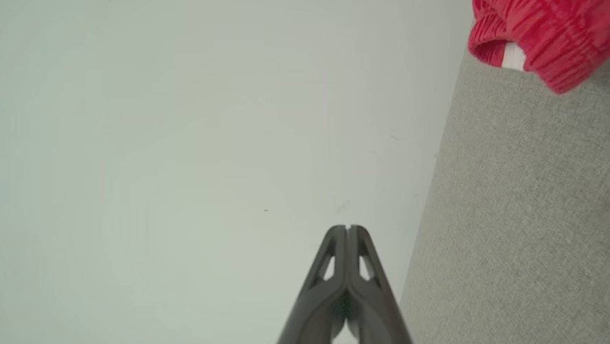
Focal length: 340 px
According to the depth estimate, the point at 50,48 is 493 millimeters from the camera.
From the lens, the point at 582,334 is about 140 millimeters away.
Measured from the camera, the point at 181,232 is 524 millimeters away.
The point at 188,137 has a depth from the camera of 497 millimeters.
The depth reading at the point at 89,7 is 476 millimeters.
